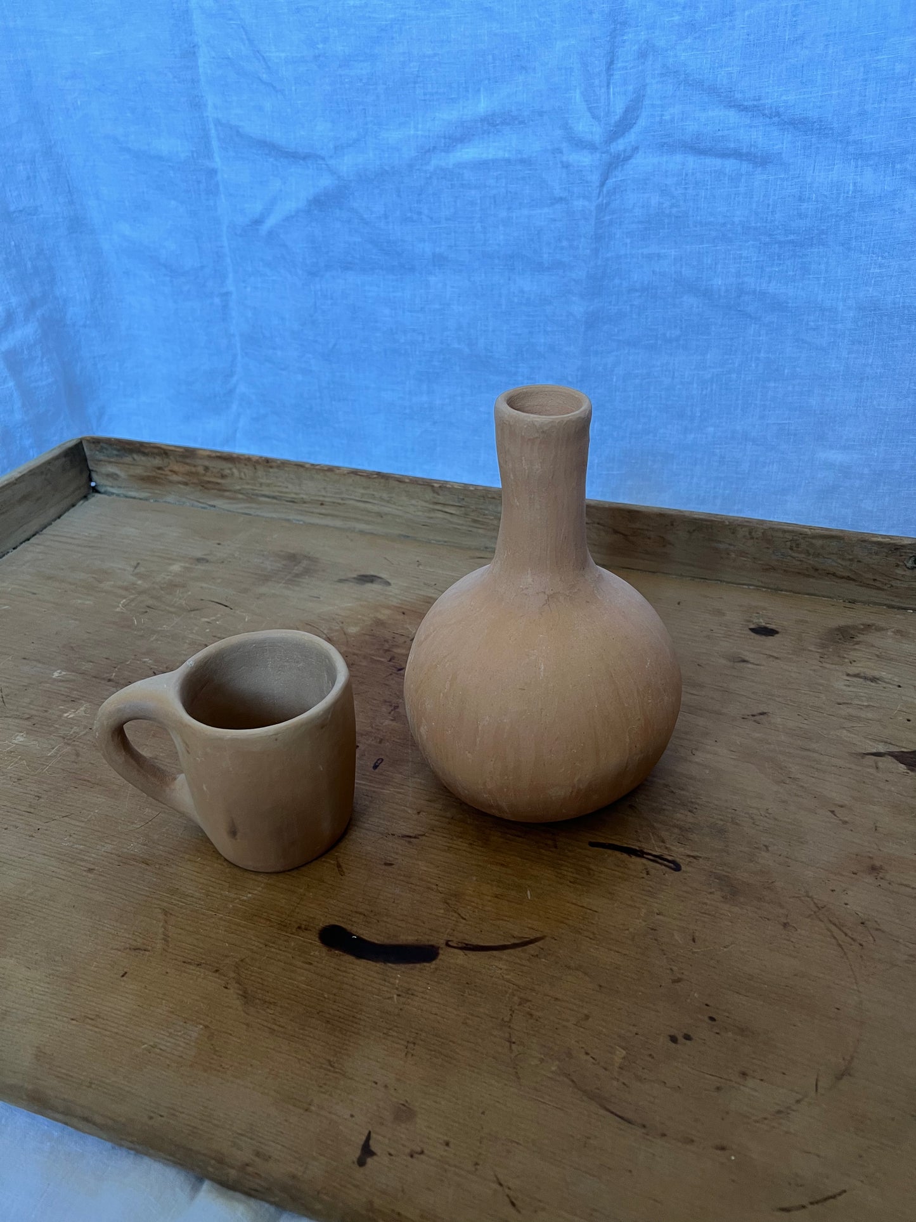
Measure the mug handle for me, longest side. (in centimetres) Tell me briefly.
Around 7 cm long.

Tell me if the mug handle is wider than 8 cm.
No

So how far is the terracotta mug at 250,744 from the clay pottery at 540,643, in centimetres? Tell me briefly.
Approximately 13 cm.

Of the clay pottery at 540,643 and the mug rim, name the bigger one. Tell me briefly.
That's the clay pottery.

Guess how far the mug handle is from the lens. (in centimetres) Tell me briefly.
Depth: 59 cm.

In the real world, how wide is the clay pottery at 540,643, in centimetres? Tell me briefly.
Probably around 12 cm.

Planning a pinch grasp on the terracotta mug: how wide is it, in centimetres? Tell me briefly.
Around 11 cm, I'd say.

